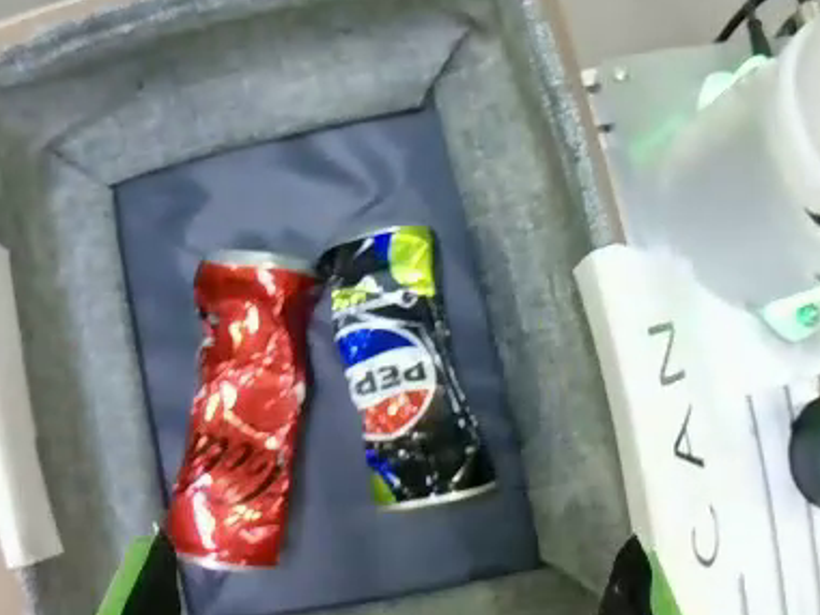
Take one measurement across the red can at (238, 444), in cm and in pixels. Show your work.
Real size: about 13.4 cm
Opposite edges: (225, 567), (259, 255)
Size in the image = sqrt((259 - 225)^2 + (567 - 255)^2) = 314 px
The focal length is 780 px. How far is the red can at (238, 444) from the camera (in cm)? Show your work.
Depth = focal length * real size / size in the image = 780 * 13.4 / 314 = 33.3 cm
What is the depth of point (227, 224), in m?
0.358
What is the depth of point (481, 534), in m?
0.331
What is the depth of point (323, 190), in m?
0.354
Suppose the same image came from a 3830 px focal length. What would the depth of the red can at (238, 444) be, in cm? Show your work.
Depth = focal length * real size / size in the image = 3830 * 13.4 / 314 = 163.4 cm
